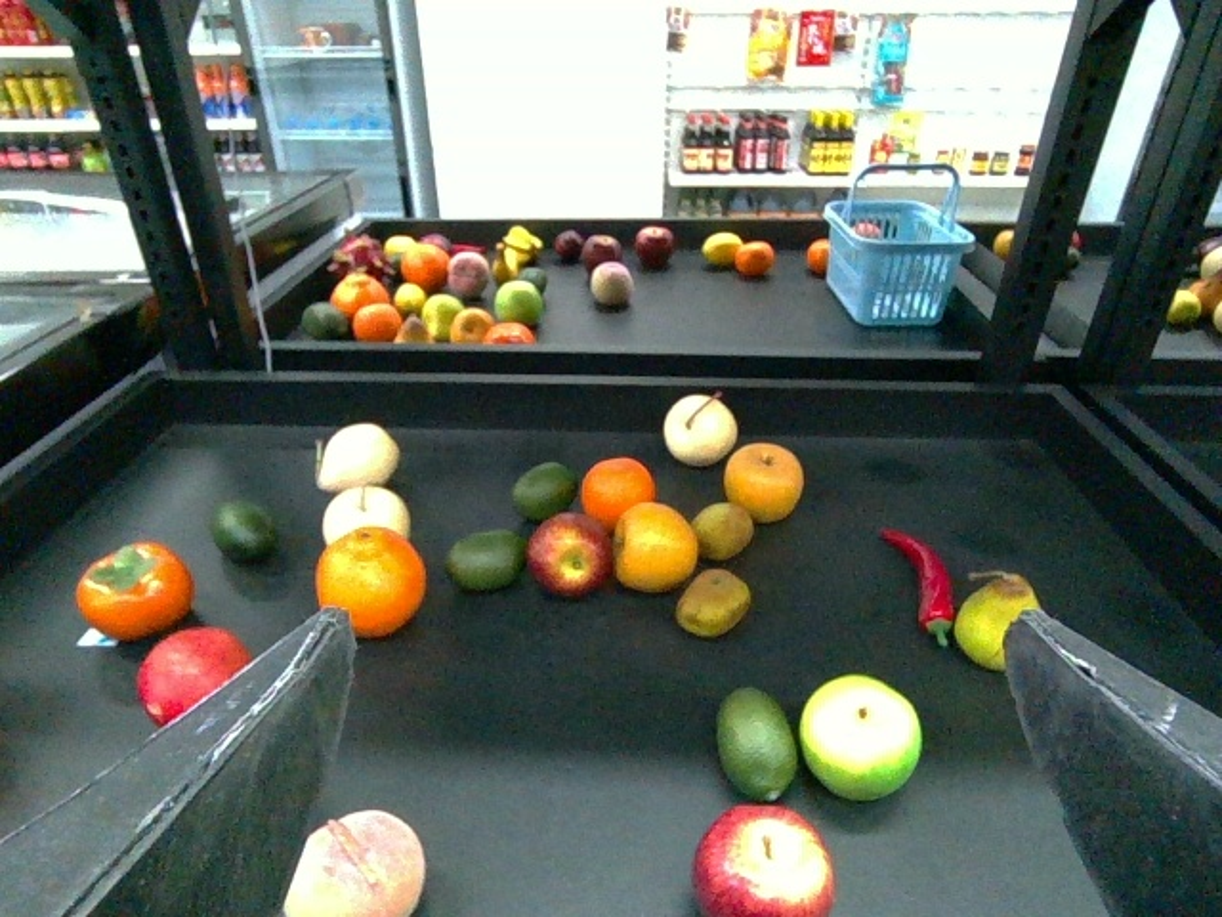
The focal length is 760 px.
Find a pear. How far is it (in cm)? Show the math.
Position in the image: (995, 606)
Opposite edges: (968, 654), (1015, 573)
Size in pixels = sqrt((1015 - 968)**2 + (654 - 573)**2) = 94 px
Real size ~ 8.3 cm
Distance from the camera = focal length * real size / size in pixels = 760 * 8.3 / 94 = 67.1 cm
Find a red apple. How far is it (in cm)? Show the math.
Position in the image: (760, 864)
Opposite edges: (694, 860), (829, 860)
Size in pixels = 829 - 694 = 135 px
Real size ~ 8.4 cm
Distance from the camera = focal length * real size / size in pixels = 760 * 8.4 / 135 = 47.3 cm
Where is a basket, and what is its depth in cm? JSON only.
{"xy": [892, 277], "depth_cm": 141.8}
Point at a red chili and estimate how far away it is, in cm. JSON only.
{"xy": [936, 616], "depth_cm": 70.4}
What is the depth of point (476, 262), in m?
1.573
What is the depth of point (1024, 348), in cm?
103.8
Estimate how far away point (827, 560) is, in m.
0.805
